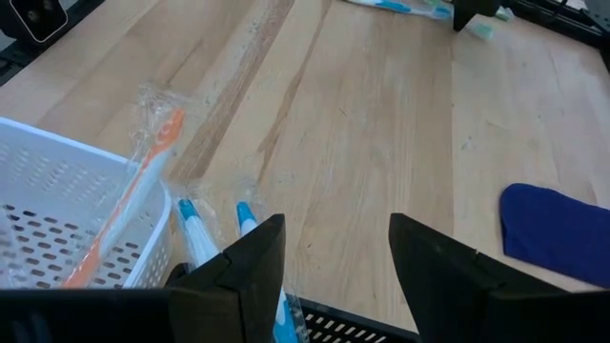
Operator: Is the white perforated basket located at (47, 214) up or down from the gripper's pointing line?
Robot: down
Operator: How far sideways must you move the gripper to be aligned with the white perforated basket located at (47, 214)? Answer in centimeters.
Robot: left: 19.3 cm
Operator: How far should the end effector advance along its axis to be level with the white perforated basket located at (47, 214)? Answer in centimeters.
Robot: 9.3 cm
